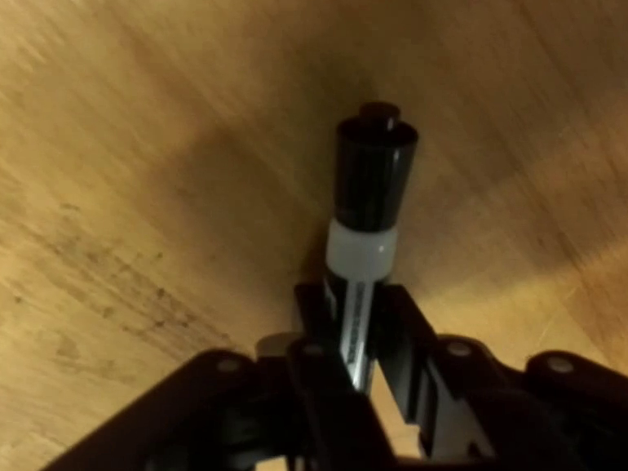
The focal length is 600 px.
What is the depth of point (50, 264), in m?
0.163
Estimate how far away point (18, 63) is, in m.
0.133
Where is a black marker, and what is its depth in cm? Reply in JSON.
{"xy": [373, 178], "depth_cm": 13.5}
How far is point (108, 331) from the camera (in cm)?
17.8
